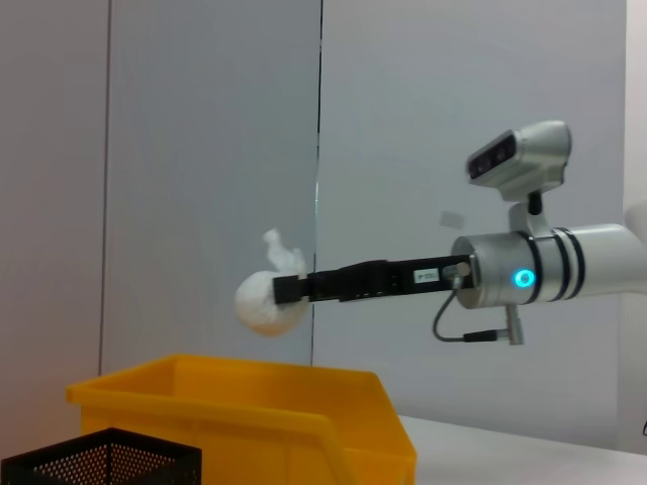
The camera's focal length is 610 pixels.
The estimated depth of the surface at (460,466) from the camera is sixty-four centimetres.
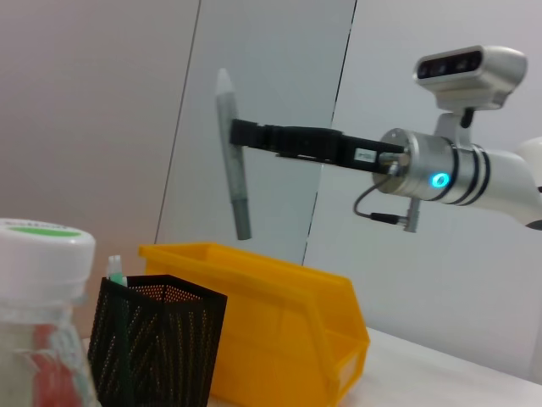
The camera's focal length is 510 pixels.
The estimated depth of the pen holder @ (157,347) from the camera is thirty-six centimetres.
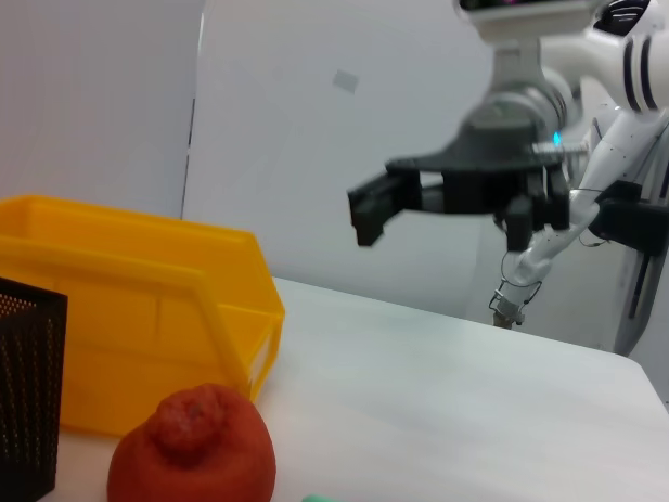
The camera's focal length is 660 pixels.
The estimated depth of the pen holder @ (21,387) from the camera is thirty-two centimetres.
